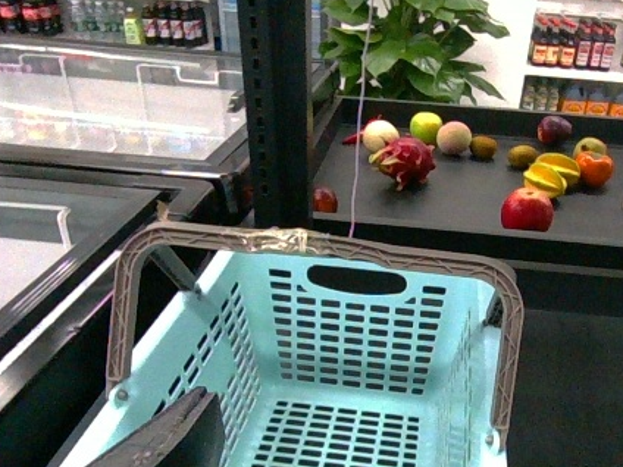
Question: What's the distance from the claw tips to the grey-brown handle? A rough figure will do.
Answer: 37 cm

